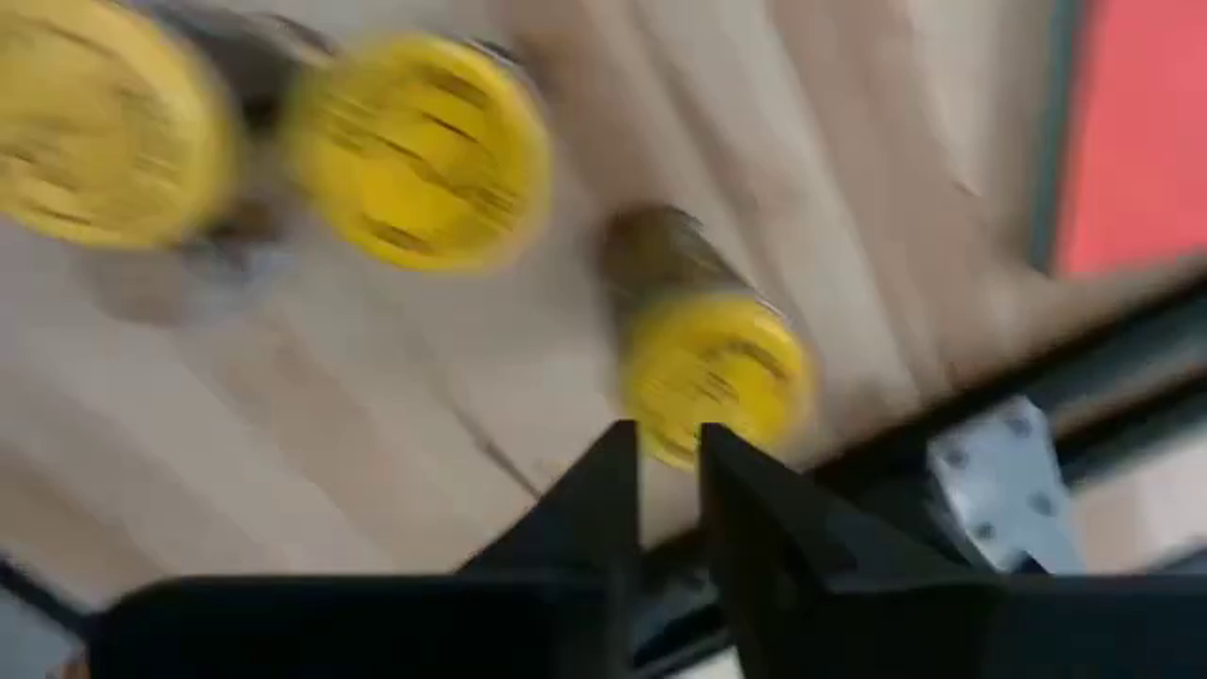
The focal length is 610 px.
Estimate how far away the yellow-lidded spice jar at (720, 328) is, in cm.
15.1
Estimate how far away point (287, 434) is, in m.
0.27
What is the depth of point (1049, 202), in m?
0.25
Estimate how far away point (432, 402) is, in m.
0.27
